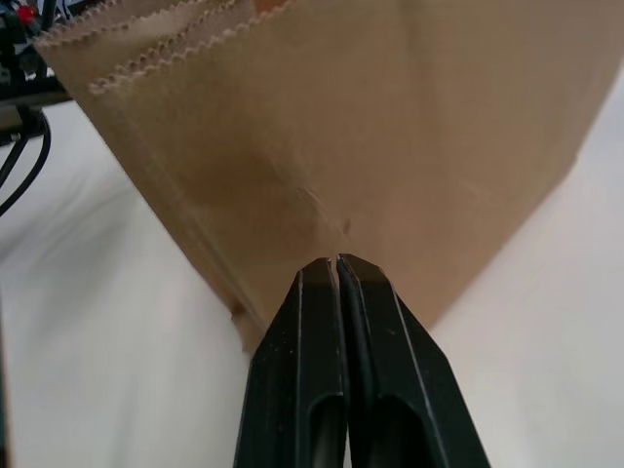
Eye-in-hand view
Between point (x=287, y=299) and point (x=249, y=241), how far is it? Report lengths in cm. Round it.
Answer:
2
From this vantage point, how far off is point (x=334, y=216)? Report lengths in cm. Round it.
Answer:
10
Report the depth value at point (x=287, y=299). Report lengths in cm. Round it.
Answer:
7
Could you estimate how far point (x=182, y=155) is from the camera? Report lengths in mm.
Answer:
75
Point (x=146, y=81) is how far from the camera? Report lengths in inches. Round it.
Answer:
3
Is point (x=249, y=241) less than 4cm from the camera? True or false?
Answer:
false
